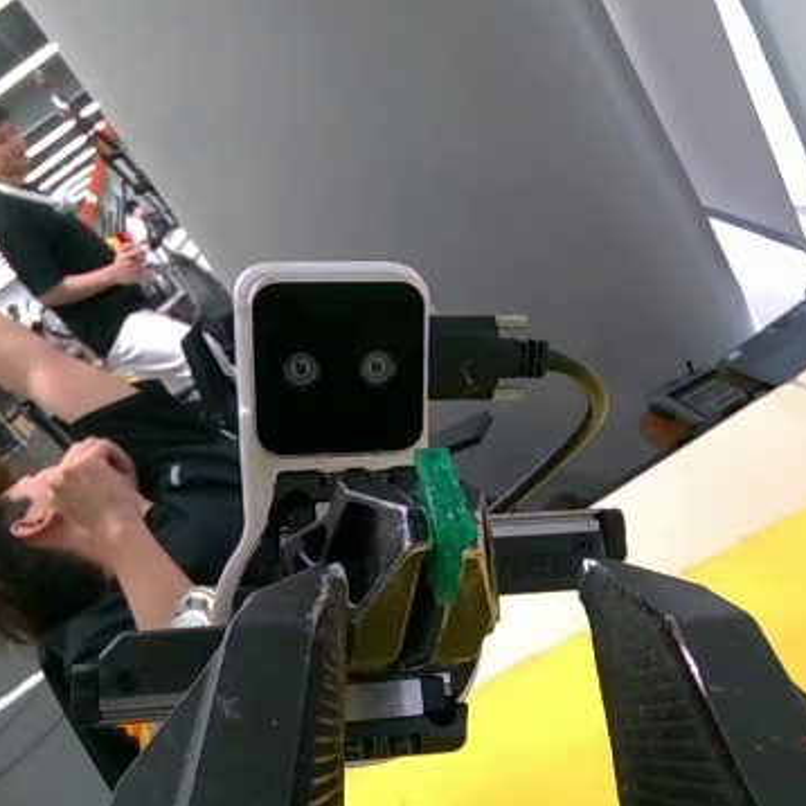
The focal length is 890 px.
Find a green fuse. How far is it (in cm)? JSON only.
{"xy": [440, 491], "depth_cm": 11.7}
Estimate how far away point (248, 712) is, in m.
0.069
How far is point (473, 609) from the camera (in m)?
0.126
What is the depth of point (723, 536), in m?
0.529
